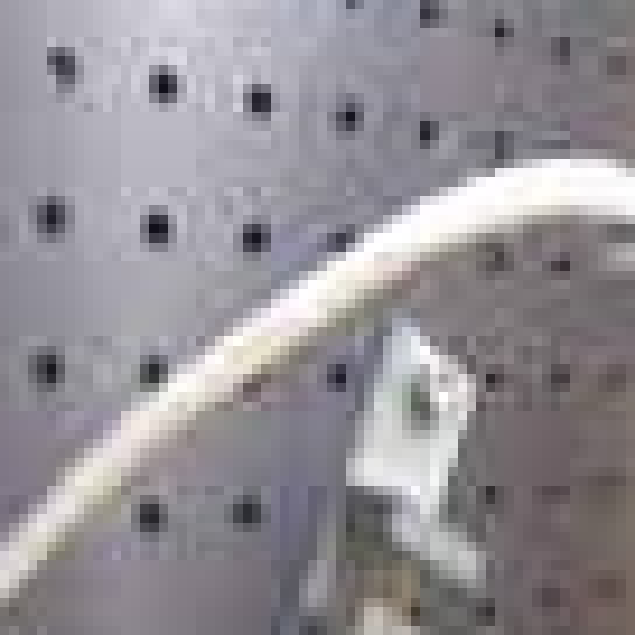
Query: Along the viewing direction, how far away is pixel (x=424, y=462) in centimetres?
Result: 26.1 centimeters
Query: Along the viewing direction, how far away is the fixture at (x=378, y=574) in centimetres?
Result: 25.0 centimeters
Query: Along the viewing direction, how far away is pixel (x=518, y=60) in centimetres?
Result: 28.0 centimeters
